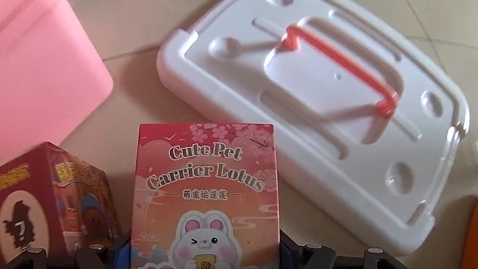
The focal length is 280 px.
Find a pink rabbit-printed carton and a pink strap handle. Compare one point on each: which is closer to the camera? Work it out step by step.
Pink rabbit-printed carton: pixel (205, 230), depth ≈ 11.1 cm
Pink strap handle: pixel (295, 33), depth ≈ 18.9 cm
Comparison: 11.1 < 18.9
Answer: pink rabbit-printed carton
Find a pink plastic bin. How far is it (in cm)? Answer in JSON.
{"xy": [10, 70], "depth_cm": 13.6}
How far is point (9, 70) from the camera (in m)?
0.135
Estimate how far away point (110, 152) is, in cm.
23.3
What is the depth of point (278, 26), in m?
0.226
